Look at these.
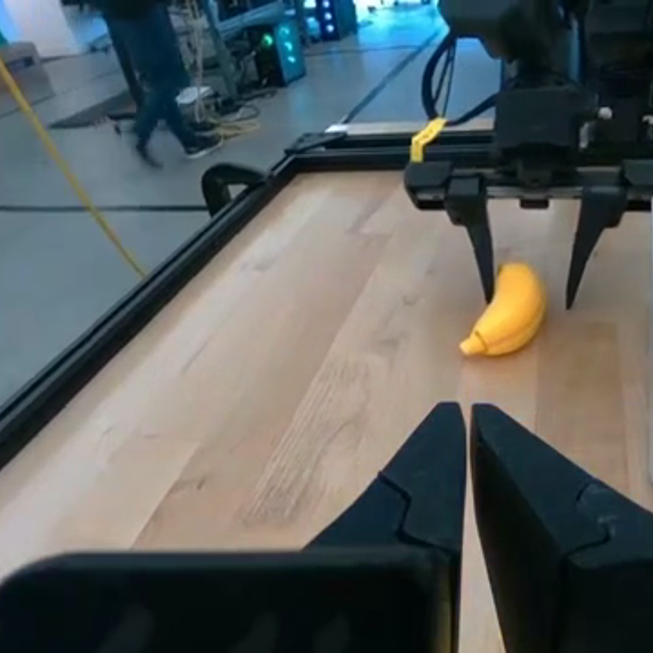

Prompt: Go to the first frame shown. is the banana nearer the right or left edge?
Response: right

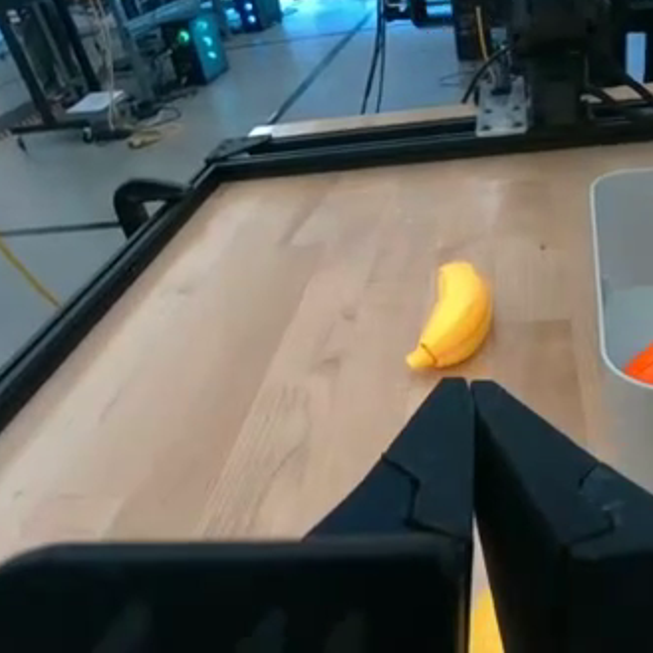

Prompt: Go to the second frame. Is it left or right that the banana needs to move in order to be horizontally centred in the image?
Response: left

